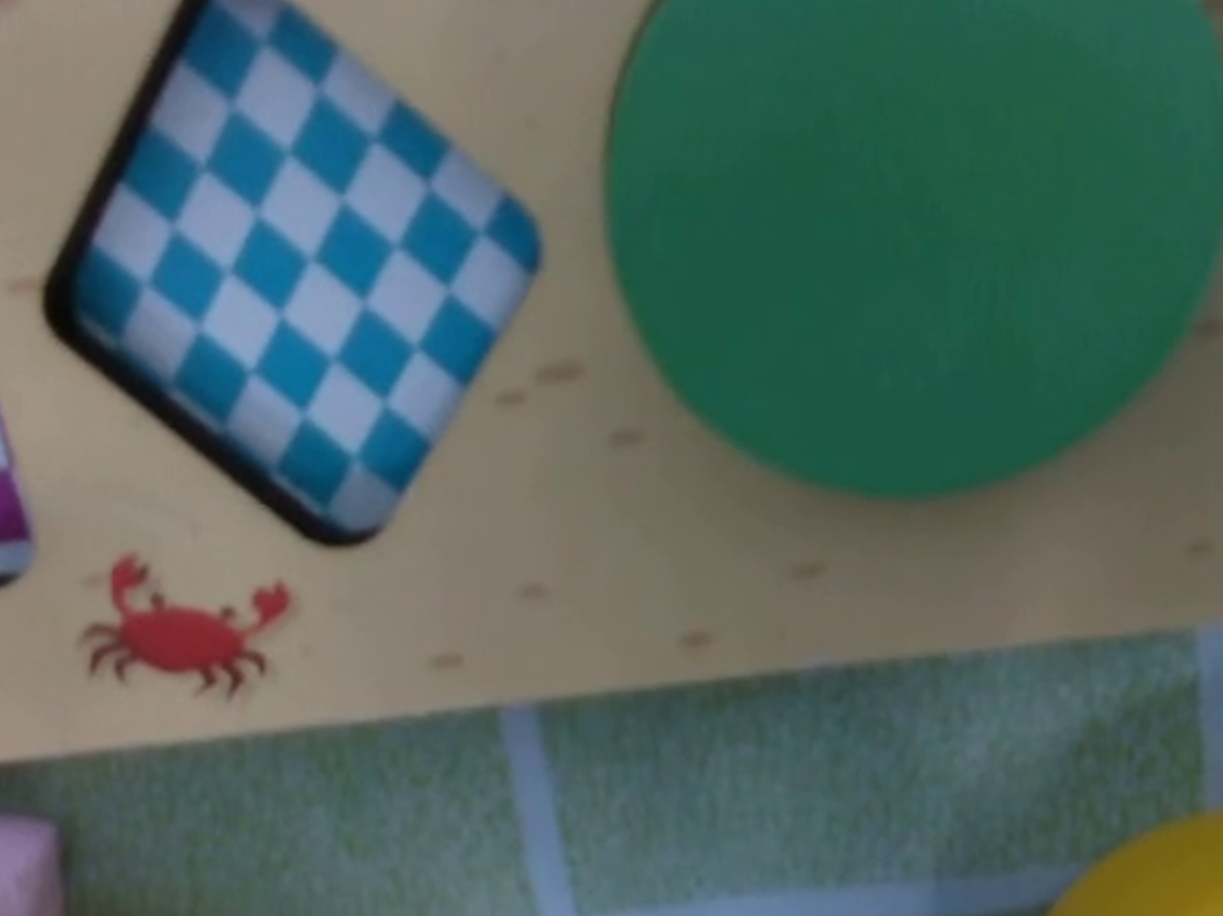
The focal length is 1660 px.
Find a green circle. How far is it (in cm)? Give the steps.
Location: (919, 207)
Edge pixels: (612, 235), (1221, 235)
Apparent span = 1221 - 612 = 609 px
Physical span ≈ 3.4 cm
Distance from the camera = focal length × physical span / apparent span = 1660 × 3.4 / 609 = 9.3 cm
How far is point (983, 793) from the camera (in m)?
0.12
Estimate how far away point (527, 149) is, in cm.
10.3
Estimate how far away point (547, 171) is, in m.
0.10
